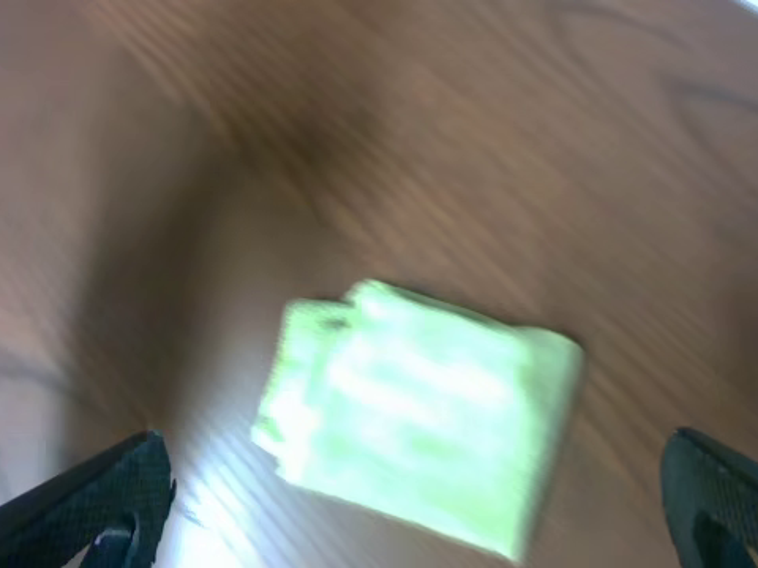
How far is the green cloth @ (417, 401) from my fingertips? No need to be exact.
19 centimeters.
